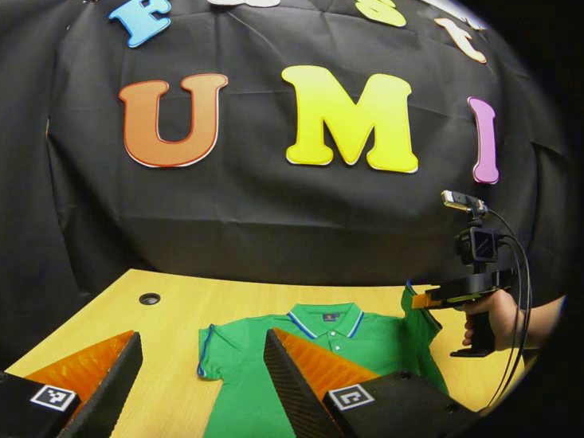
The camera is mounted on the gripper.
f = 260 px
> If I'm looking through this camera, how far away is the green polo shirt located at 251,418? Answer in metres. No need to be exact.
0.24 m
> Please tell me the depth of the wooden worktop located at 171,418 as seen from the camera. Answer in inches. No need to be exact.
8 in
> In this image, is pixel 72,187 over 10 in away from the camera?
yep
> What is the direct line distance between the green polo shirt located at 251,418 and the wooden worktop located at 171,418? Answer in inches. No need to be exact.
4 in
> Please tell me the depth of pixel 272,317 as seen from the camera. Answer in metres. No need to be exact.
0.51 m
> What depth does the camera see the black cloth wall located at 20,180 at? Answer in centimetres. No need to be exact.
38 cm
